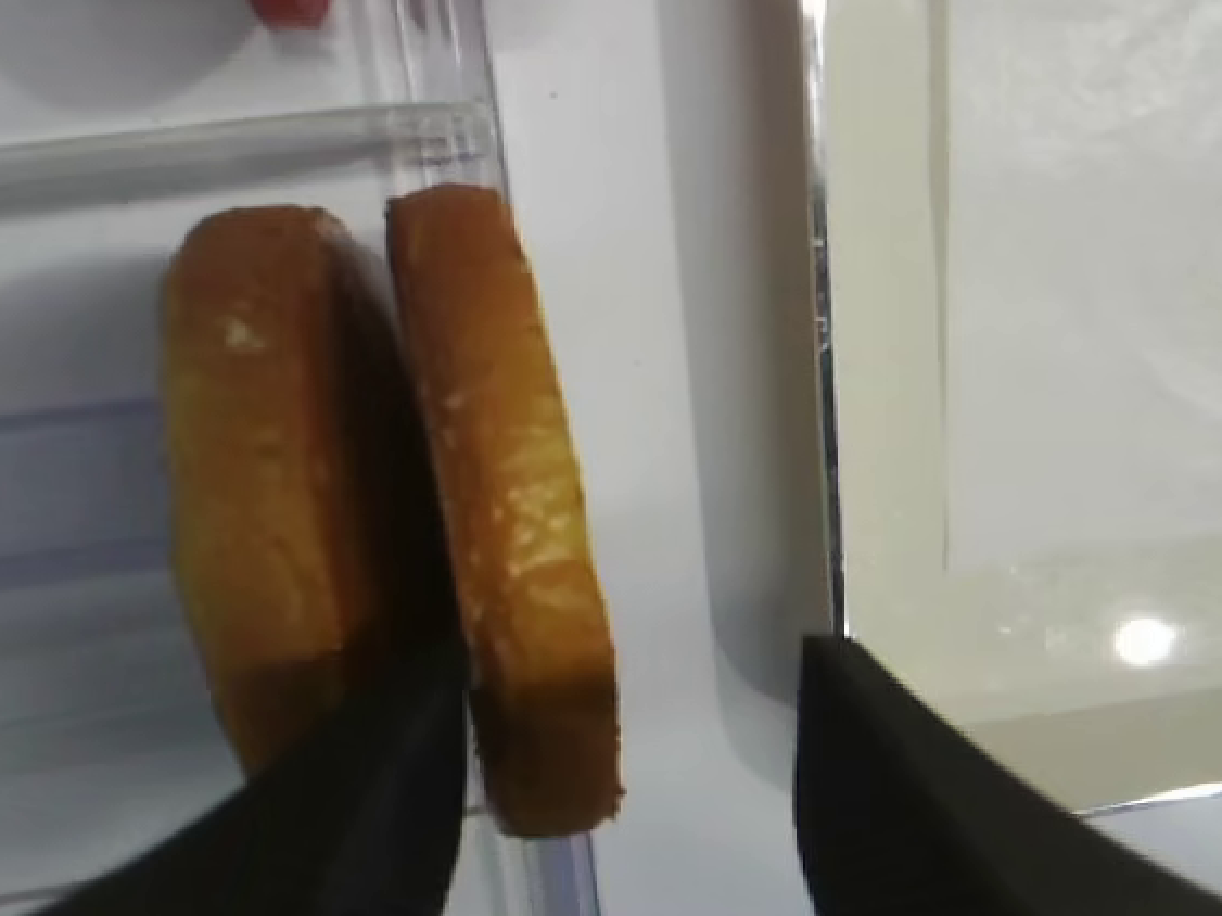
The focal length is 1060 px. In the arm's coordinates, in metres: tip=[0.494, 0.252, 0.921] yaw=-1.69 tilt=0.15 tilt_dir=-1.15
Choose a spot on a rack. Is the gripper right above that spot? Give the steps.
Rack: pixel (218, 159)
Where the gripper would land: (634, 696)
Offset right in the image: about -0.062 m
Offset up in the image: about 0.059 m
Image right, in the arm's axes = (cos(yaw), sin(yaw)) = (cos(-1.69), sin(-1.69)) = (-0.119, -0.993)
Image up, in the arm's axes = (-sin(yaw), cos(yaw)) = (0.993, -0.119)
Move = offset right * image right + offset up * image up = -0.062 * (-0.119, -0.993) + 0.059 * (0.993, -0.119) = (0.066, 0.055) m
Goal = tip + move = (0.494, 0.252) + (0.066, 0.055) = (0.560, 0.307) m
Length of the move = sqrt(0.066^2 + 0.055^2) = 0.086 m
Lined up (within 0.02 m)? 0.086 >= 0.02, so no
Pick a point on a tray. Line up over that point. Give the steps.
Tray: pixel (888, 322)
Where the gripper would land: (634, 696)
Offset right in the image: about 0.067 m
Offset up in the image: about 0.027 m
Image right, in the arm's axes = (cos(yaw), sin(yaw)) = (cos(-1.69), sin(-1.69)) = (-0.119, -0.993)
Image up, in the arm's axes = (-sin(yaw), cos(yaw)) = (0.993, -0.119)
Move = offset right * image right + offset up * image up = 0.067 * (-0.119, -0.993) + 0.027 * (0.993, -0.119) = (0.019, -0.070) m
Goal = tip + move = (0.494, 0.252) + (0.019, -0.070) = (0.513, 0.182) m
Length of the move = sqrt(0.019^2 + (-0.070)^2) = 0.073 m
Lined up before the move (within 0.02 m)? 0.073 >= 0.02, so no
